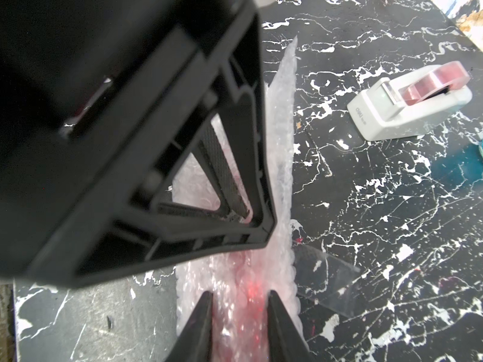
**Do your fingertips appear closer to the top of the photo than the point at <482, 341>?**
yes

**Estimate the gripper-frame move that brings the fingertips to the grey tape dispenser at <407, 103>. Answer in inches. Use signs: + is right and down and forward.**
[6.7, -2.5, 6.3]

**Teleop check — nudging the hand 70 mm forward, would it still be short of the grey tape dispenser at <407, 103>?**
yes

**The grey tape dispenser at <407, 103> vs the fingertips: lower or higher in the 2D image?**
higher

